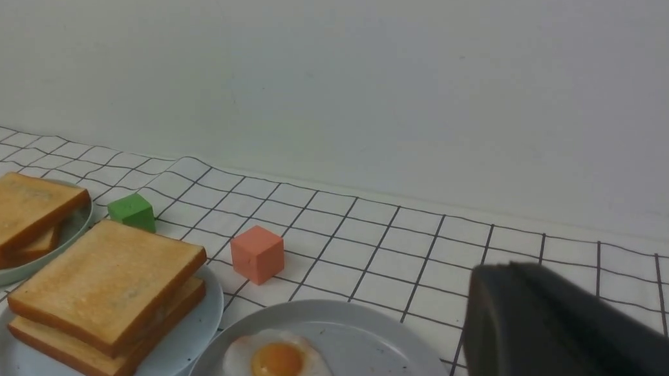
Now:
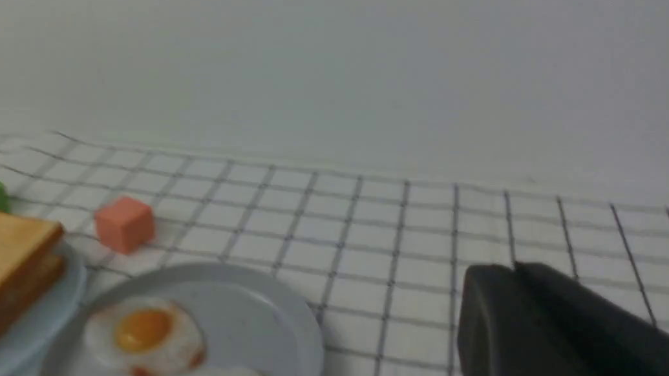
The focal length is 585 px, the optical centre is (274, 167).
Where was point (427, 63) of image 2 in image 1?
[573, 116]
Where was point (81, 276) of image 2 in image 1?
[220, 301]
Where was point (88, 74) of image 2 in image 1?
[228, 107]
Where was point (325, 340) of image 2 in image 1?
out of view
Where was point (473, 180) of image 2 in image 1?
[616, 240]
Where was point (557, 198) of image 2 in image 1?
out of view
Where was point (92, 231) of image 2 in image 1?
[228, 258]
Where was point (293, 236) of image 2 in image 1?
[419, 282]
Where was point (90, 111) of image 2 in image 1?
[227, 141]
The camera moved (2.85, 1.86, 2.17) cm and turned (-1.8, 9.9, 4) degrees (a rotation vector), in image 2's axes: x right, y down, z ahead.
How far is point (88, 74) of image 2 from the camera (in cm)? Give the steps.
Same point in image 1: (228, 107)
Lens distortion: small
Corrected for the turn = (228, 107) rotated by (1.8, -9.9, -4) degrees = (119, 93)
Parallax in x = 119 − 88 = 31 px
Pixels from centre = 119 − 274 = -155 px
Depth = (focal length × move right − pixels from centre × move ahead) / parallax = (585 × 2.85 − (-155) × 2.17) / 31 = (1667.25 − (-336.35)) / 31 = 2003.6 / 31 = 64.6 cm
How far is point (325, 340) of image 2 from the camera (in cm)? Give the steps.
Same point in image 1: out of view, so can't triangulate
Estimated depth ≈ 42.3 cm
